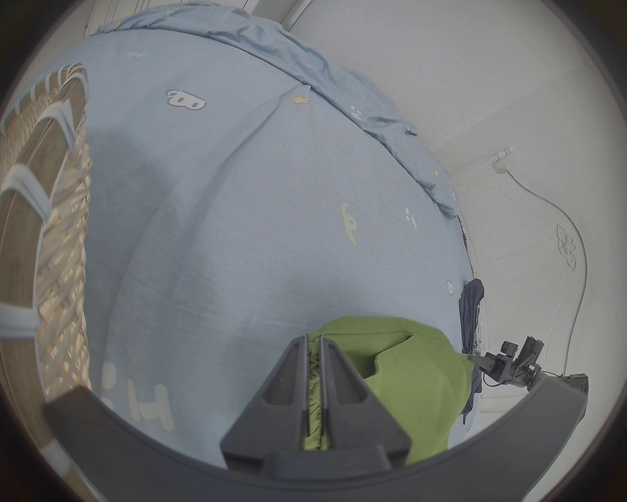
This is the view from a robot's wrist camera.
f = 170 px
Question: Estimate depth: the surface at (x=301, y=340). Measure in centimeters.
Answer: approx. 8.3 cm

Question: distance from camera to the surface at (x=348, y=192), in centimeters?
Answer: approx. 20.4 cm

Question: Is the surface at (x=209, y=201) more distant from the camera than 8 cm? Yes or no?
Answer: yes

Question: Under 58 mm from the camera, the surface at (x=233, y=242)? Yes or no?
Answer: no

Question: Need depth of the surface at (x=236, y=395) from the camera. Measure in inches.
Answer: approx. 3.0 in

